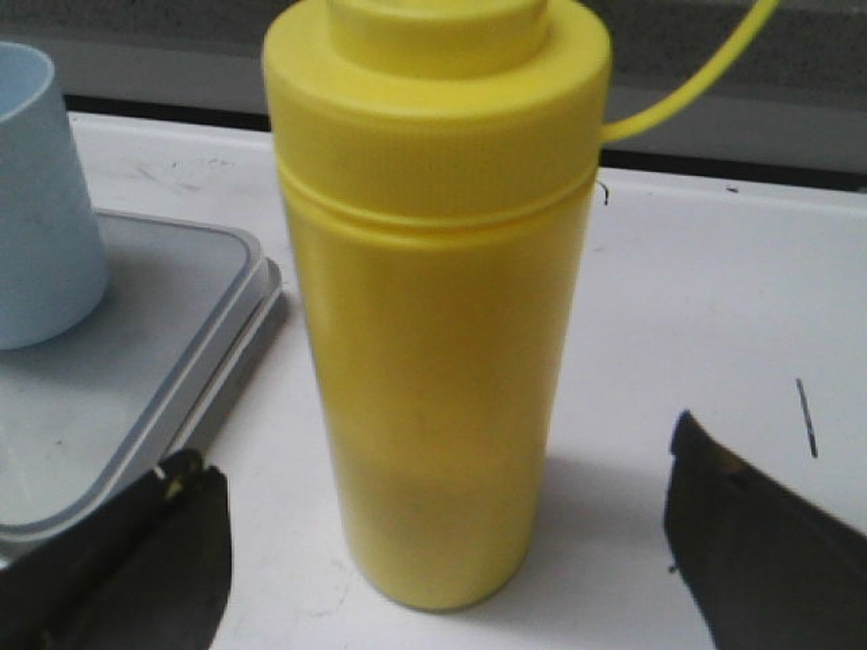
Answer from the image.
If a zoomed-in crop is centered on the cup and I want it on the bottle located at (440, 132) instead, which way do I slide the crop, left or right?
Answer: Right
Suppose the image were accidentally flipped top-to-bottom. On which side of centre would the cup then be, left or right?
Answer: Left
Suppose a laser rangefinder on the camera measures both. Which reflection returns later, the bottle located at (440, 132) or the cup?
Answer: The cup
